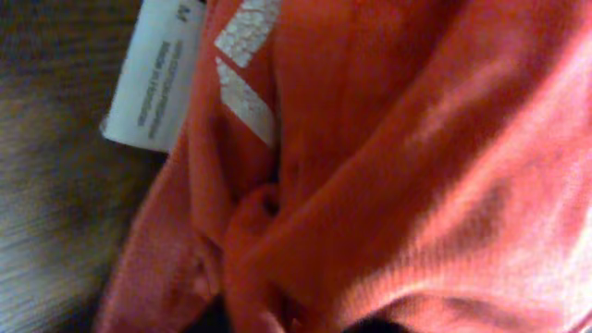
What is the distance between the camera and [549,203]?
0.09 metres

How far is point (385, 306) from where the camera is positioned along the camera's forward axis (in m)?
0.07

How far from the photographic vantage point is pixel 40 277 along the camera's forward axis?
68mm

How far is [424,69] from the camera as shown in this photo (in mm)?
71

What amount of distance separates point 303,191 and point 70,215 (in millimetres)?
54

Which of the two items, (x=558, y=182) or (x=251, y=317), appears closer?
(x=251, y=317)

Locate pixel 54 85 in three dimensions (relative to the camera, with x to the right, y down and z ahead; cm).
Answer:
(-4.7, -1.6, 5.8)

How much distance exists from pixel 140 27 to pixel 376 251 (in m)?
0.07

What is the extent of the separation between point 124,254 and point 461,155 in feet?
0.29

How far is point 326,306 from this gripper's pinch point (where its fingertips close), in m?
0.03

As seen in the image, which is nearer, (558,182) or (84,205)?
(84,205)

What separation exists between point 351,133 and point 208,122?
0.118 feet

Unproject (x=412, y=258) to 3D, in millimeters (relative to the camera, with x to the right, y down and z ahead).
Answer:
(27, 21, 70)

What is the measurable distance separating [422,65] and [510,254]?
0.193ft

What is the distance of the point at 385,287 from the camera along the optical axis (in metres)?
0.07

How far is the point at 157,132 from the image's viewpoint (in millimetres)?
73

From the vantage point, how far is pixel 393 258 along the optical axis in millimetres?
69

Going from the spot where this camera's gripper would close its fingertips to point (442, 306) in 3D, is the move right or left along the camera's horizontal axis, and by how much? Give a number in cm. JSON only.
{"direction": "right", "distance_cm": 4.2}

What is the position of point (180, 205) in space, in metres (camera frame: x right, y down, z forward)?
(-0.032, 0.011, 0.083)

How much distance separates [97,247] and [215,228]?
28 millimetres

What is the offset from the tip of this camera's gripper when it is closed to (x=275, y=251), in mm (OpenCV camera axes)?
(-4, -14, -25)

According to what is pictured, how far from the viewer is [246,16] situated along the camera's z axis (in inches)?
2.89

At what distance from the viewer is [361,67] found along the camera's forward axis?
7.3cm
